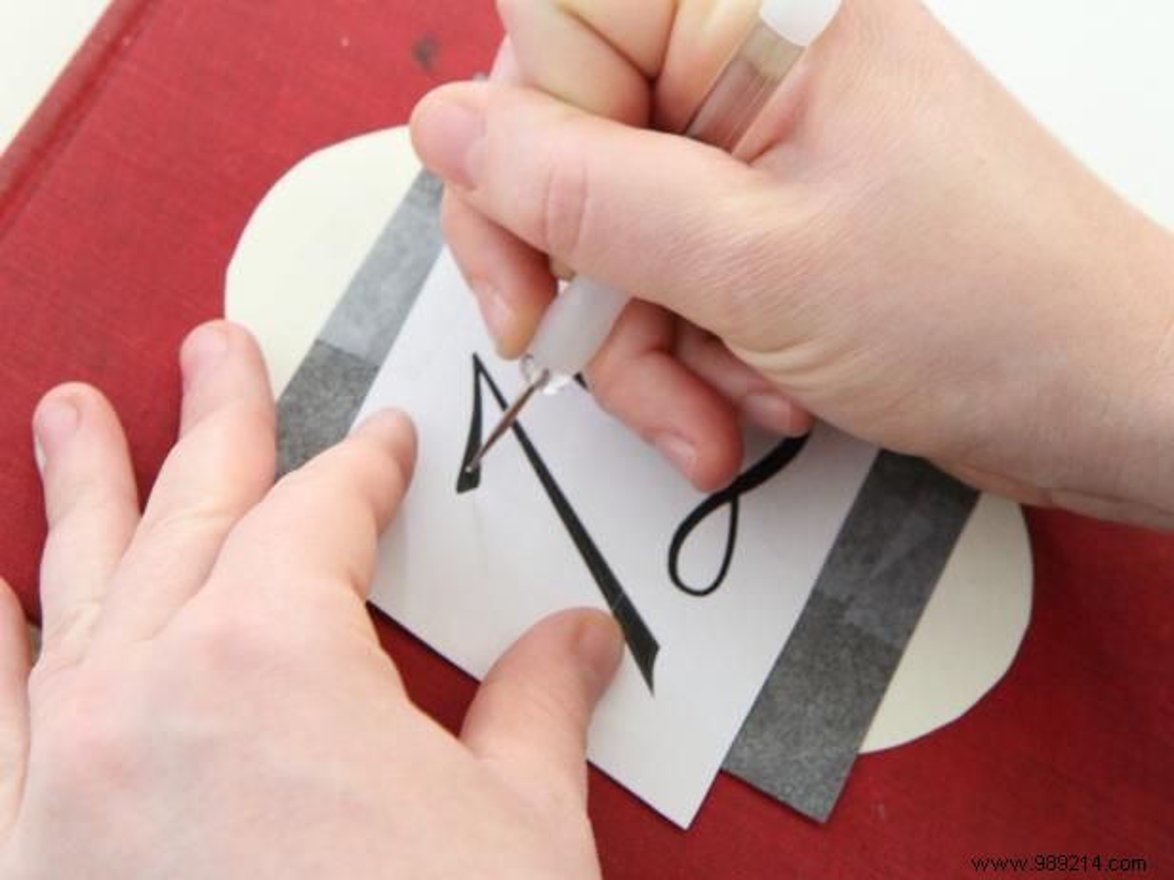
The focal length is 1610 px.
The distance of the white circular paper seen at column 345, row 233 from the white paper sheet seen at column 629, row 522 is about 6.8 centimetres.
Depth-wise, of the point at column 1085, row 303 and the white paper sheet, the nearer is the point at column 1085, row 303.
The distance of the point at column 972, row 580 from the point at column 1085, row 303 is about 5.8 centimetres.
